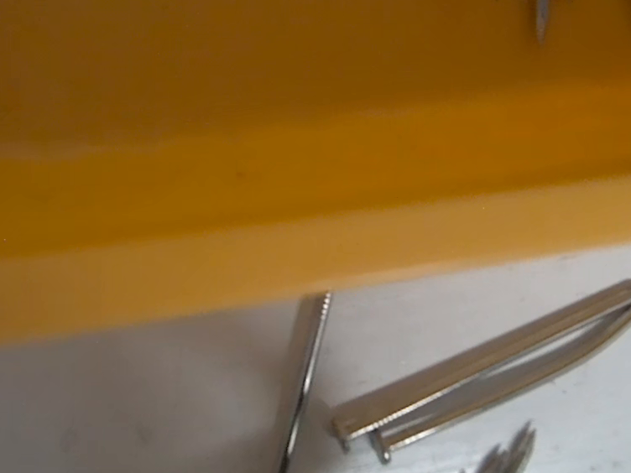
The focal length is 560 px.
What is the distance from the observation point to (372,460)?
11.7cm

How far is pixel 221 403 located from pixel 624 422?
0.091 m

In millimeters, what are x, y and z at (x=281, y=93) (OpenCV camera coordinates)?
(-6, -25, 106)

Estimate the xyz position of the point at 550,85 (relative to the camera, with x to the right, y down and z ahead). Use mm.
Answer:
(47, -29, 116)

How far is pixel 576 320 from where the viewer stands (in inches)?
4.76

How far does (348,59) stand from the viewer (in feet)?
0.353

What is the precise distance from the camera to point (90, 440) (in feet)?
0.346

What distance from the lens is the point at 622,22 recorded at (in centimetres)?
11.8

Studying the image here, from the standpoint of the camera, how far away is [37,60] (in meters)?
0.098

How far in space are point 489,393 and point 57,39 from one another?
0.347ft

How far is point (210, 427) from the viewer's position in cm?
11.0

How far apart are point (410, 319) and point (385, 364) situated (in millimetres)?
10

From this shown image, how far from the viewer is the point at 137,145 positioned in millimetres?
101

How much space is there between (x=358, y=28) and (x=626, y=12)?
5.7 cm

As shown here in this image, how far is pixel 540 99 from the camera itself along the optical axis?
11.5 centimetres

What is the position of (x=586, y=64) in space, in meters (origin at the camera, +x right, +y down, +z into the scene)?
(0.055, -0.033, 0.117)

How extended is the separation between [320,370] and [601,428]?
6.6 centimetres
